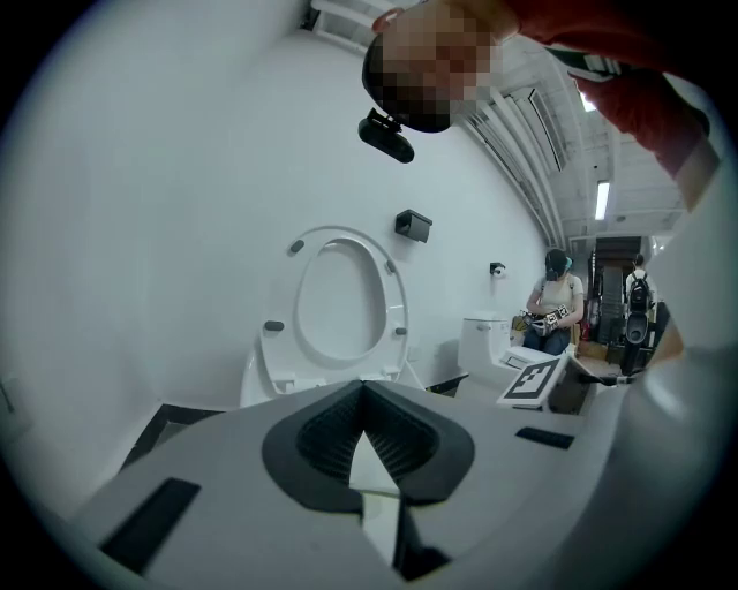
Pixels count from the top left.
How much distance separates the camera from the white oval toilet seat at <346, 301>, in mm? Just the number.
440
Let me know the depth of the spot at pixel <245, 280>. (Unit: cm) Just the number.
56.7
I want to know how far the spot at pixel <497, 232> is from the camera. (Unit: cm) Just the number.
147.7
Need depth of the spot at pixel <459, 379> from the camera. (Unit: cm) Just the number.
124.6
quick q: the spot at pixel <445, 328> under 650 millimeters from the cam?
no
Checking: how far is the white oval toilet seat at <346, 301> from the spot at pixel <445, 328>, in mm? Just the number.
904
